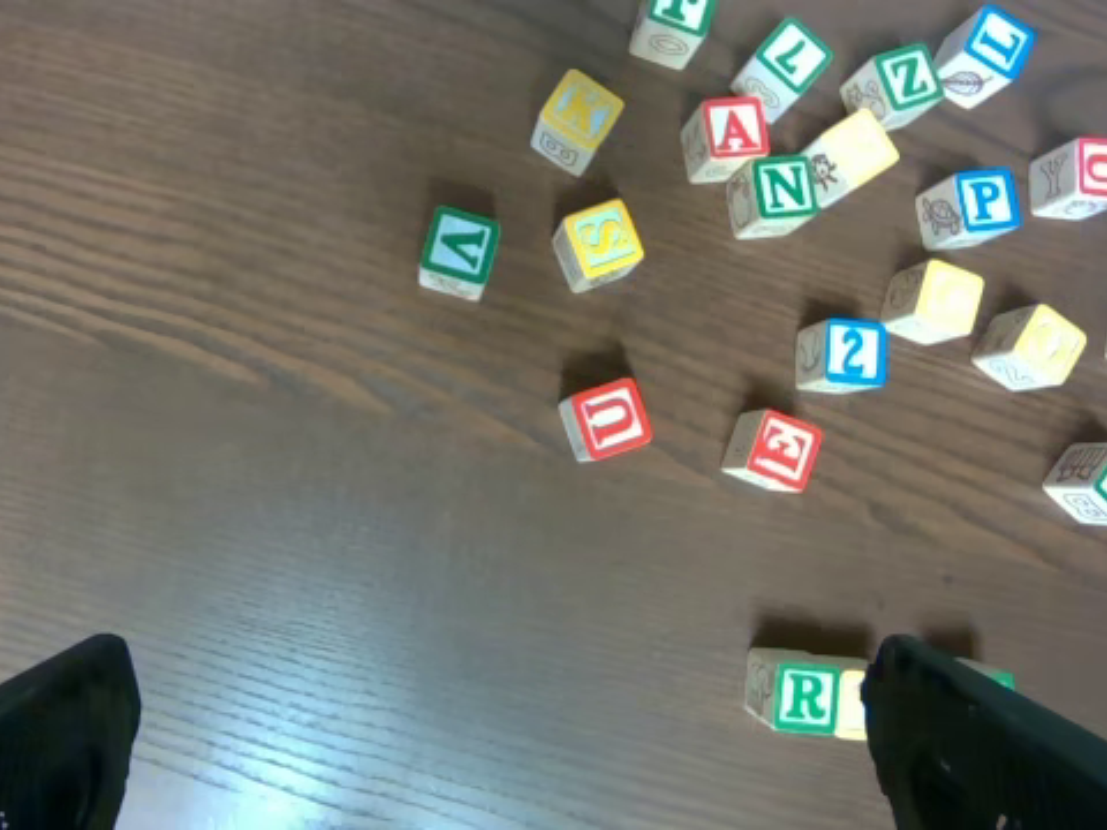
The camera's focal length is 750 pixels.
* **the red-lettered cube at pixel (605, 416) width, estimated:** 3.6 cm.
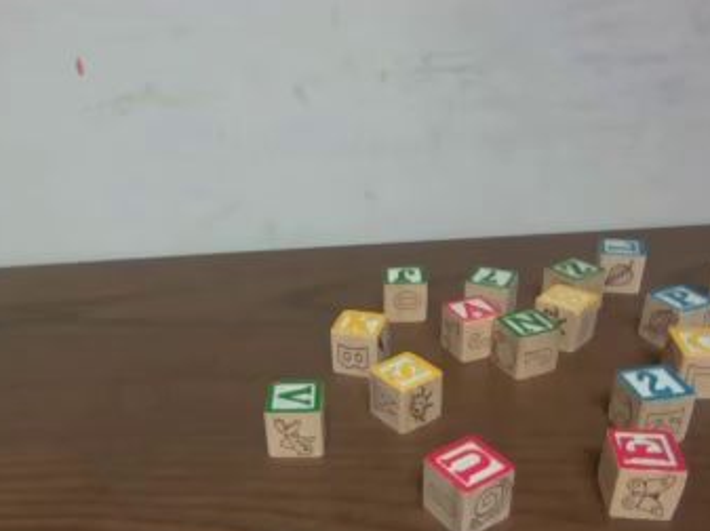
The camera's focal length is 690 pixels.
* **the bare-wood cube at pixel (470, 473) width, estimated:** 4.4 cm.
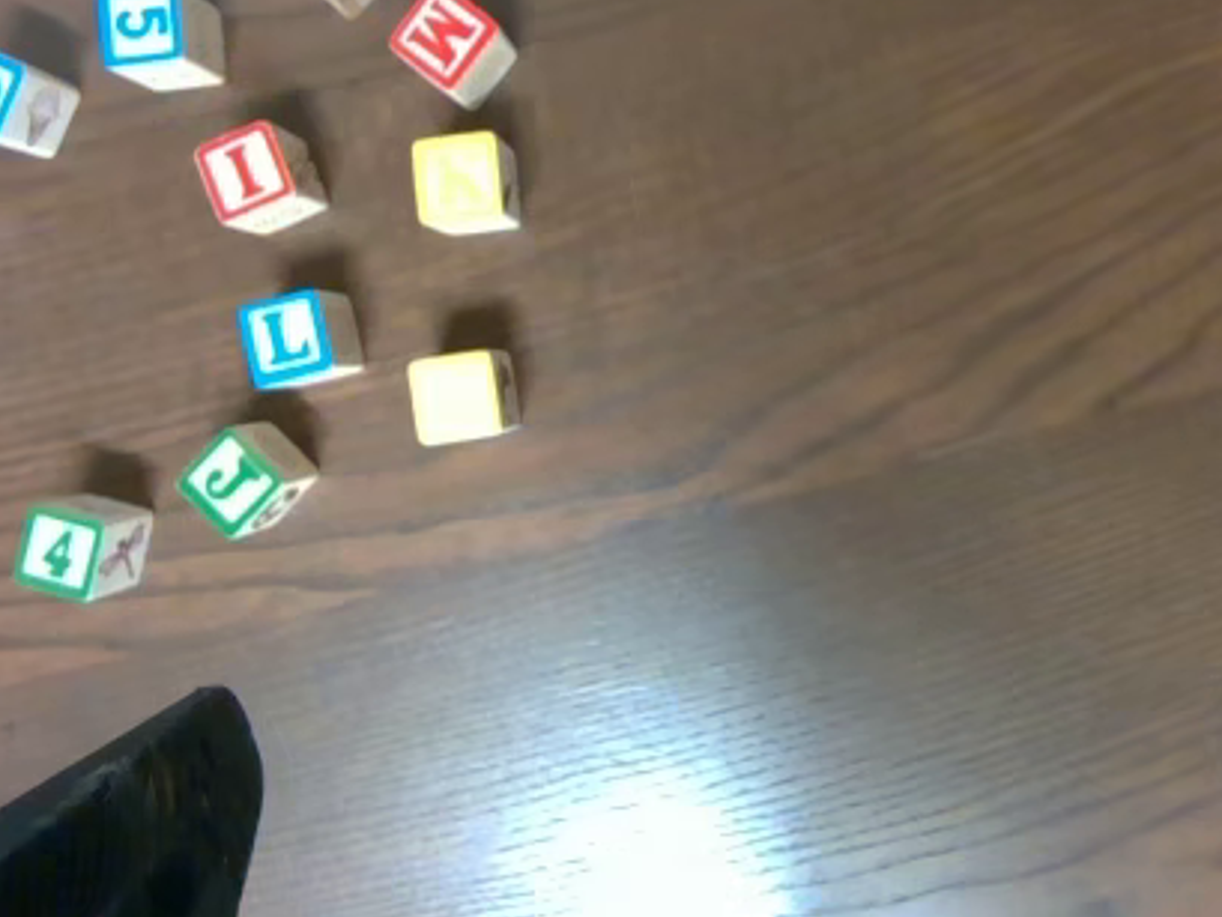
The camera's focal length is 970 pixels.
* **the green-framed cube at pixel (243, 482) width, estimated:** 3.8 cm.
